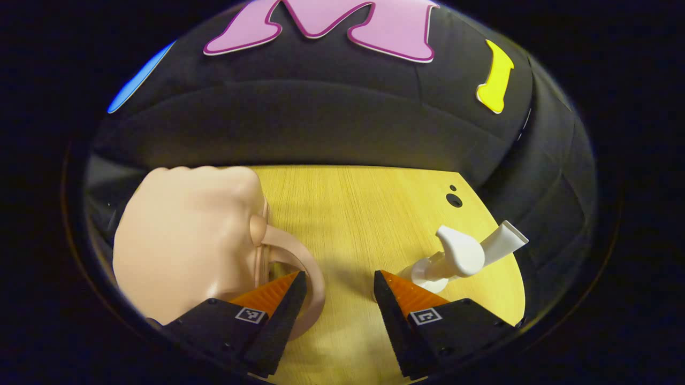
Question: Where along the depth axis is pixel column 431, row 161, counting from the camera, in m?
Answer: The range from the camera to pixel column 431, row 161 is 0.441 m.

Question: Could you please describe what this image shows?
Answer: A gripper with black and orange fingers is positioned over a wooden surface holding a beige fist-shaped object with a curved handle and a white plastic object, with colourful letters on the dark padded backdrop.

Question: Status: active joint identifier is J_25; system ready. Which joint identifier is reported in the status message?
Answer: J_25

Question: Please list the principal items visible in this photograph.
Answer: Fist-shaped object with handle, white plastic object, wooden surface, colourful letters, gripper fingers

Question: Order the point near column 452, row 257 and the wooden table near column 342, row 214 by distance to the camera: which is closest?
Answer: Of the point near column 452, row 257 and the wooden table near column 342, row 214, the lower depth value goes to the point near column 452, row 257.

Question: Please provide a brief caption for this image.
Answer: Gripper above a fist-shaped object and a white object

